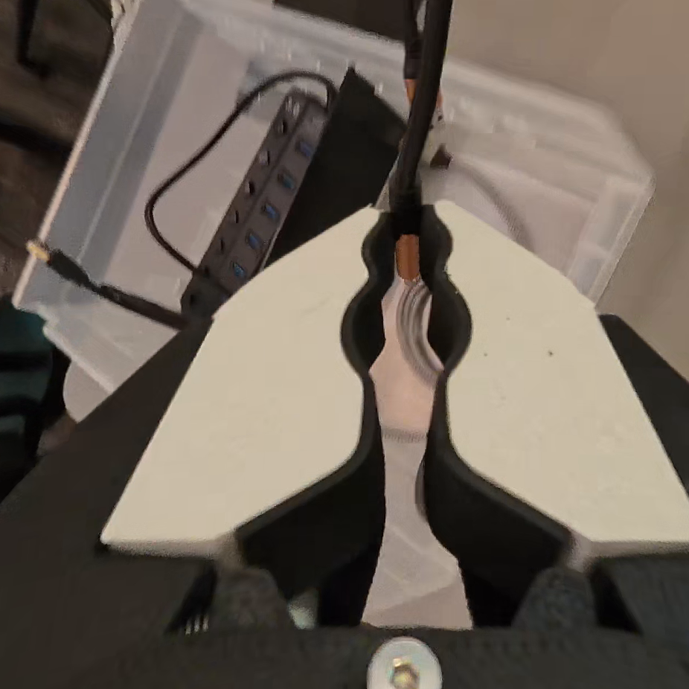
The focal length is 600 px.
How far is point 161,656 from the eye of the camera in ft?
0.186

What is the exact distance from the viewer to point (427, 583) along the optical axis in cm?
27.7

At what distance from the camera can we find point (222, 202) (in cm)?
43.3

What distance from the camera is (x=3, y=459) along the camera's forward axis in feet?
3.394

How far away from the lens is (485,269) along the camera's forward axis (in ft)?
0.332

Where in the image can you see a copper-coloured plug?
[405, 256]

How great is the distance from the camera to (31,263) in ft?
1.221
